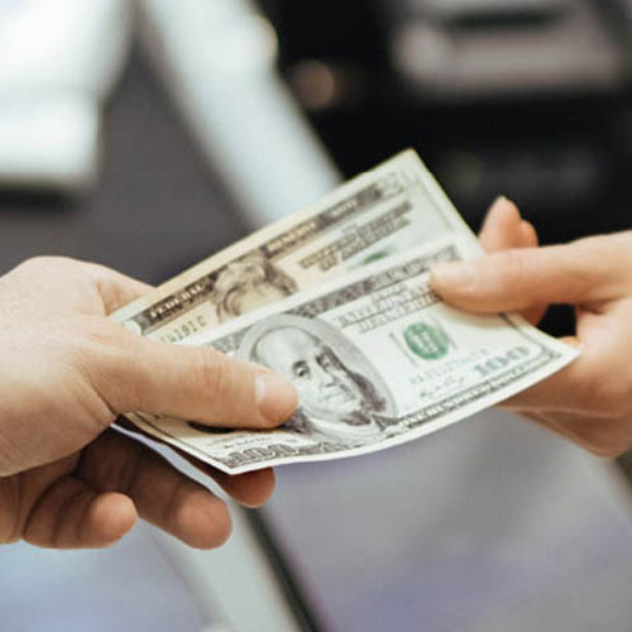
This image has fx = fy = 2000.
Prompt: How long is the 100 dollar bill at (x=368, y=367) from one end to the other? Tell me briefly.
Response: Somewhere around 0.158 metres.

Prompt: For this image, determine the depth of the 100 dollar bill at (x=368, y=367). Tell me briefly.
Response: Approximately 0.731 metres.

